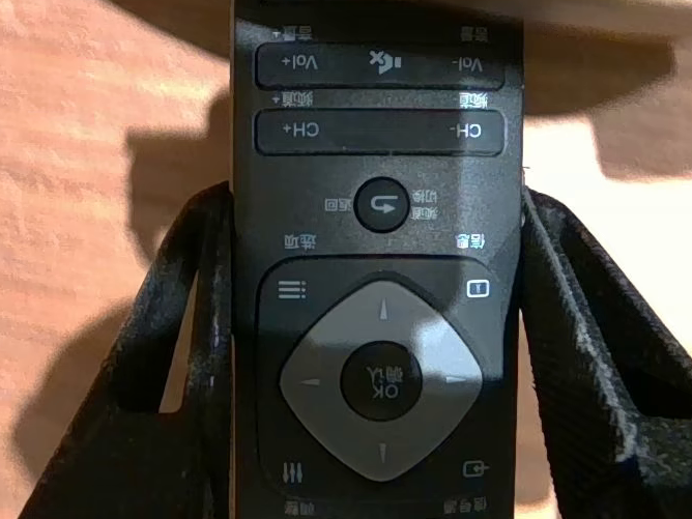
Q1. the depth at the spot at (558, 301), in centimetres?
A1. 7.9

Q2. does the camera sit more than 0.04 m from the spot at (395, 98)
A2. Yes.

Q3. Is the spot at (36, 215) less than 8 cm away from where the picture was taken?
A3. No.

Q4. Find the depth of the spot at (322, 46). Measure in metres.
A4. 0.086

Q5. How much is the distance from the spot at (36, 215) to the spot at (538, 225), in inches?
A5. 4.7

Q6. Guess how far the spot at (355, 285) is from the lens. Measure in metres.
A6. 0.087

